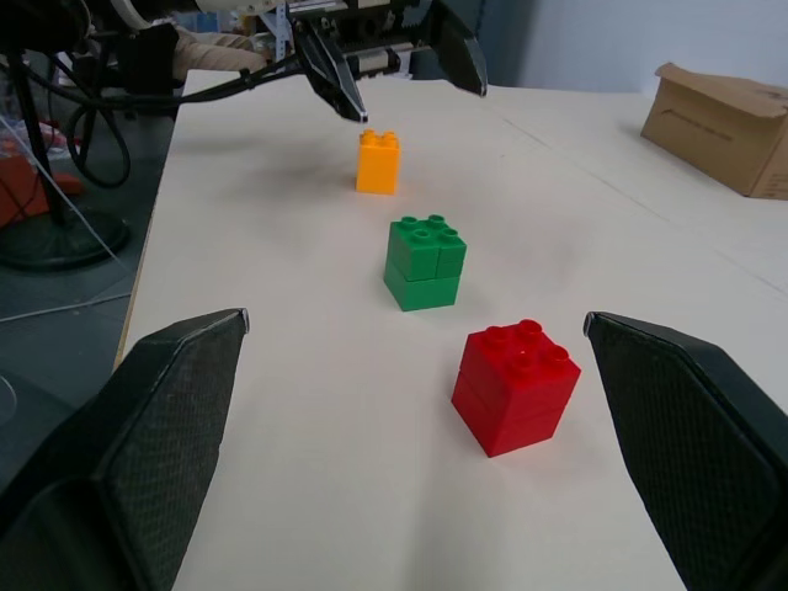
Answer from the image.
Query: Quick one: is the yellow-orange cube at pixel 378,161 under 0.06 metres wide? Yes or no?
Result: Yes
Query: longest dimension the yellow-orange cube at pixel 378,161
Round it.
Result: About 4 centimetres
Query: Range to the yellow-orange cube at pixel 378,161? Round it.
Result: About 36 centimetres
